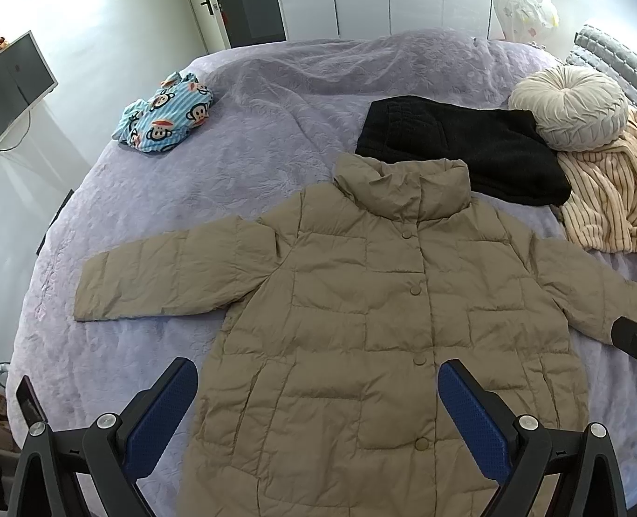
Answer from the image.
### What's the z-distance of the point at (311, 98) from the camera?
71.4 centimeters.

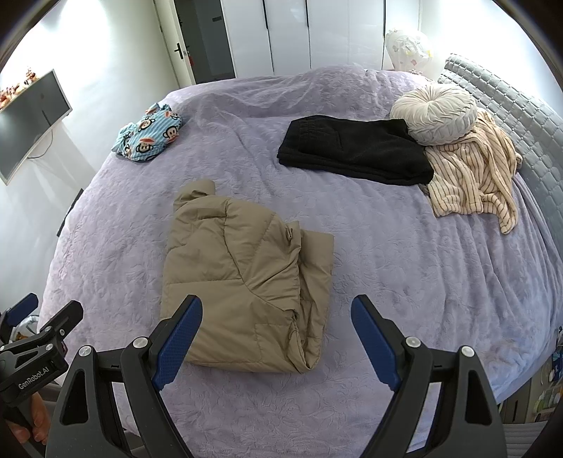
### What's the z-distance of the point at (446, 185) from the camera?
47.5 centimeters.

